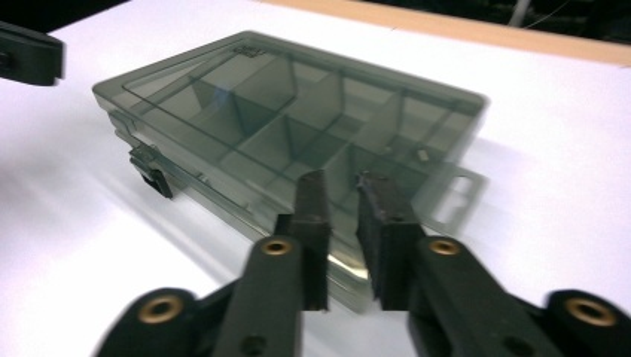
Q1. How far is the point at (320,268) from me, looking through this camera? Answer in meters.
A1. about 0.072 m

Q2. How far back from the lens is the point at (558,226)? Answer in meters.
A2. about 0.175 m

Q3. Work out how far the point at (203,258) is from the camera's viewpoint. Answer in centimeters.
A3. about 18.4 cm

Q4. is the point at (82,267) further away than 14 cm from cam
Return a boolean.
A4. true

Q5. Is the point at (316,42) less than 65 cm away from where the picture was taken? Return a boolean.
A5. true

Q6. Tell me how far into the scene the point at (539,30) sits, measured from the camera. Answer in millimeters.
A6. about 1546 mm

